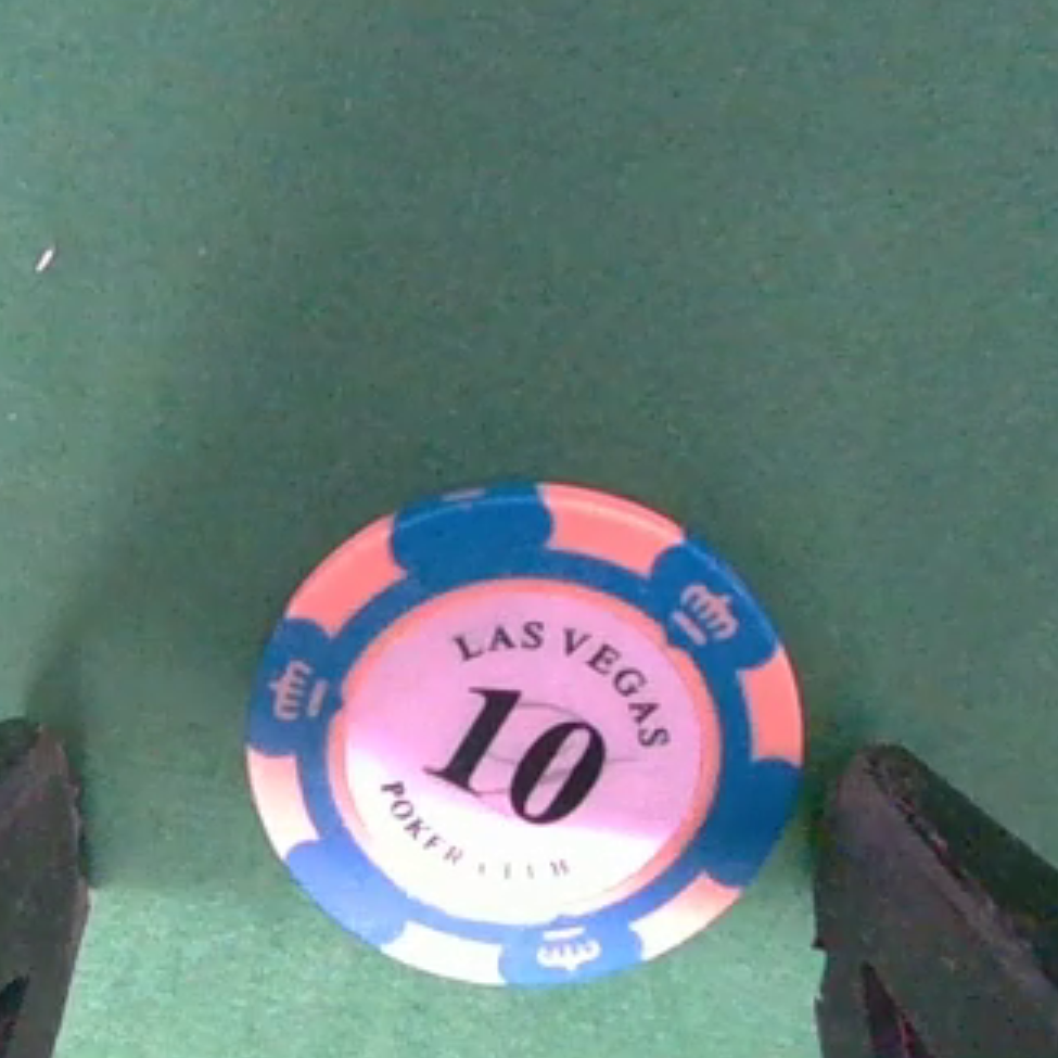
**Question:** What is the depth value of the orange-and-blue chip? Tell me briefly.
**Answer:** About 3.6 inches.

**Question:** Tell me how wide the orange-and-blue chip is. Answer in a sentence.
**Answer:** I'd put it at 1.6 inches.

